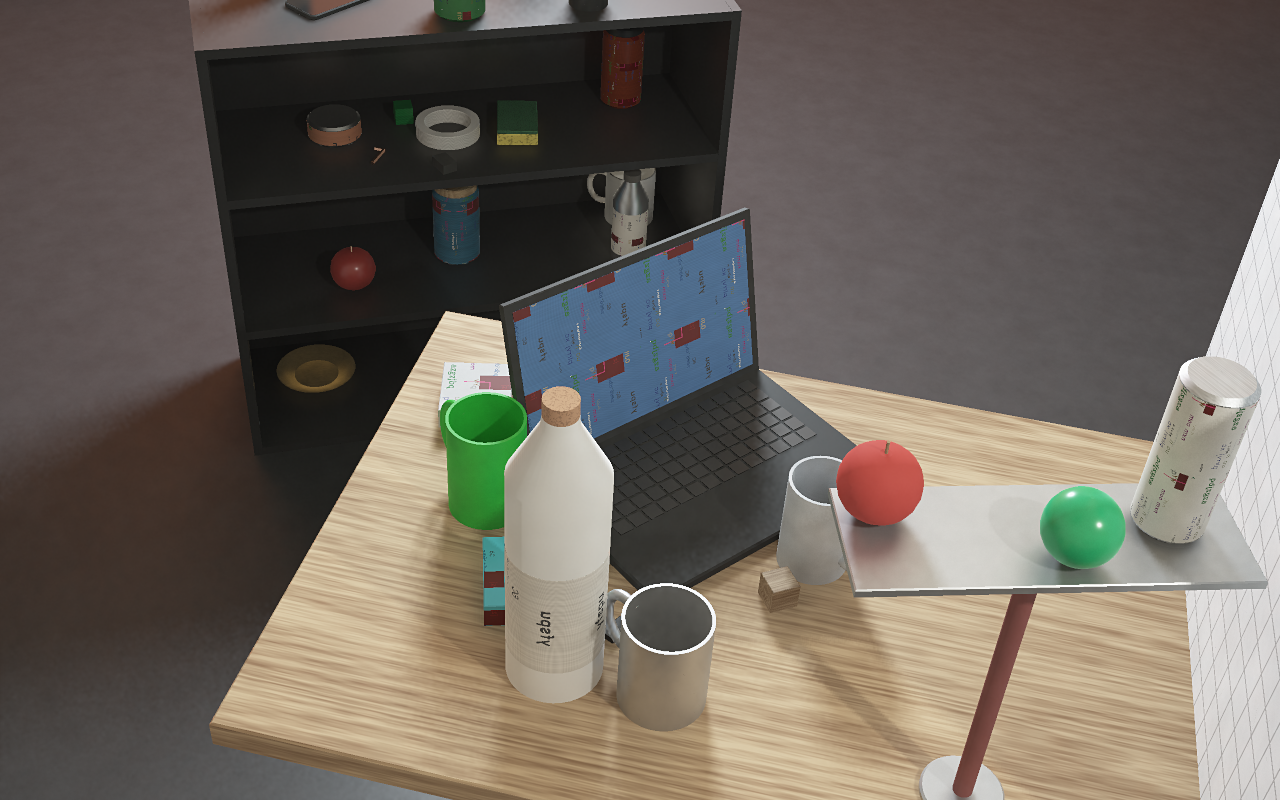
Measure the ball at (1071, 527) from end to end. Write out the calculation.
Actual size ≈ 5.5 cm
Edges: (1040, 527), (1125, 527)
Size in pixels = 1125 − 1040 = 85 px
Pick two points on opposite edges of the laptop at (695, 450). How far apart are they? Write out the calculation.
Actual size ≈ 32.2 cm
Edges: (610, 261), (744, 557)
Size in pixels = √((744 − 610)² + (557 − 261)²) = 325 px
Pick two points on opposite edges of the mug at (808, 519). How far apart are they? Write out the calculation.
Actual size ≈ 12.1 cm
Edges: (806, 458), (812, 584)
Size in pixels = √((812 − 806)² + (584 − 458)²) = 126 px
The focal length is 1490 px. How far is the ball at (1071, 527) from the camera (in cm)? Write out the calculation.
Depth = focal length × actual size / size in pixels = 1490 × 5.5 / 85 = 96.4 cm
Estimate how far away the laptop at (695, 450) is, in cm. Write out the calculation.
Depth = focal length × actual size / size in pixels = 1490 × 32.2 / 325 = 147.6 cm
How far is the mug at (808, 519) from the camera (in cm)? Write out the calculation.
Depth = focal length × actual size / size in pixels = 1490 × 12.1 / 126 = 143.1 cm
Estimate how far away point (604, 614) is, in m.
1.283
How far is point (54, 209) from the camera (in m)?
3.125
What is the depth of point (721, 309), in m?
1.604
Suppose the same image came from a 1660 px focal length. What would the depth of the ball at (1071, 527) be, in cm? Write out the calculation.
Depth = focal length × actual size / size in pixels = 1660 × 5.5 / 85 = 107.4 cm
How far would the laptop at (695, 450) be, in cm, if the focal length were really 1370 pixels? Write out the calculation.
Depth = focal length × actual size / size in pixels = 1370 × 32.2 / 325 = 135.7 cm
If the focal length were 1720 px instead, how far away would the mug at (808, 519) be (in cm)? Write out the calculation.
Depth = focal length × actual size / size in pixels = 1720 × 12.1 / 126 = 165.2 cm
